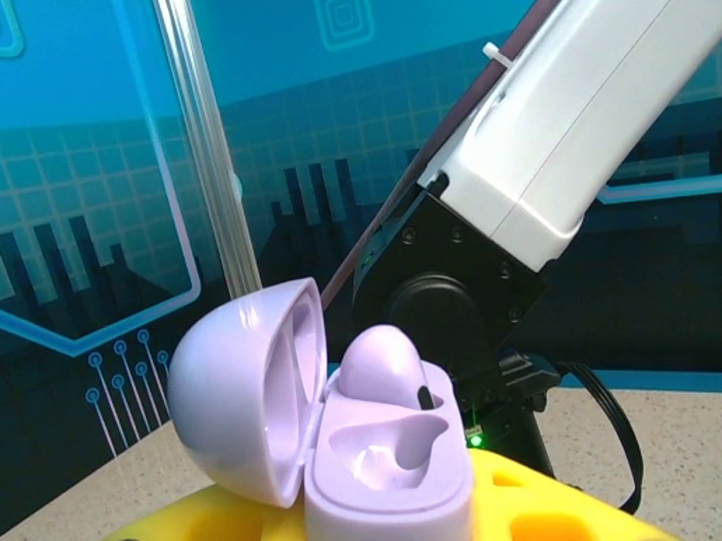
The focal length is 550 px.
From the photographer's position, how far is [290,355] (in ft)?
0.236

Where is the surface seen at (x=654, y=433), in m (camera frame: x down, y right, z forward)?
(0.156, 0.280, 0.503)

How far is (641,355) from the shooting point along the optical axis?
637 millimetres

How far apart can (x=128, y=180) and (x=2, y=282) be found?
0.678 feet

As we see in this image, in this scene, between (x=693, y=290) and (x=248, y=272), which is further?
(x=248, y=272)

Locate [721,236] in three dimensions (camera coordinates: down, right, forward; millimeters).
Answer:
(-37, 384, 563)

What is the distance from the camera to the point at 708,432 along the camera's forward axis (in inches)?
19.20

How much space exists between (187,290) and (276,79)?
12.87 inches

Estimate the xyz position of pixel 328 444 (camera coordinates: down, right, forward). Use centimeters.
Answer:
(2.1, -0.4, 6.7)

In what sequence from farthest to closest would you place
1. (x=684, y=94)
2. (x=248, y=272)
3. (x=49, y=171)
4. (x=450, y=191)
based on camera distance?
(x=248, y=272), (x=49, y=171), (x=684, y=94), (x=450, y=191)

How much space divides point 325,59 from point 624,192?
0.408 m

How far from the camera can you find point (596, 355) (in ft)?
2.175

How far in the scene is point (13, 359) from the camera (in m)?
0.594

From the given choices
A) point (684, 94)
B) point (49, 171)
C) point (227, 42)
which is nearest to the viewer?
point (684, 94)

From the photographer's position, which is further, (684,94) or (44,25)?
(44,25)

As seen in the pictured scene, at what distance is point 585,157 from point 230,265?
0.726 m

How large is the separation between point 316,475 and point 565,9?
192mm

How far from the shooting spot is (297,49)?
73.5 cm

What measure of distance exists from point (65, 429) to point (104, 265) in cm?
20.0

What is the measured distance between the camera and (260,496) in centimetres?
6.3

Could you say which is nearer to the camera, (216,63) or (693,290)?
(693,290)

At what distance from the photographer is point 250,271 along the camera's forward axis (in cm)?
86.8

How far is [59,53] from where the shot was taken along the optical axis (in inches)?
26.13
